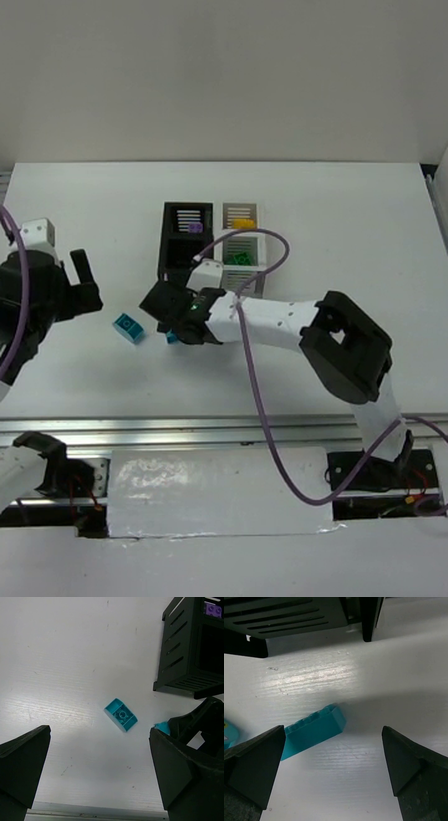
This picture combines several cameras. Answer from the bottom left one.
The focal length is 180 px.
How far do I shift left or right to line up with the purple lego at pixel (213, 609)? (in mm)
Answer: Right: 205 mm
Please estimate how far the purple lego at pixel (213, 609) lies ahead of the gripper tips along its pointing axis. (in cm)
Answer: Around 28.4 cm
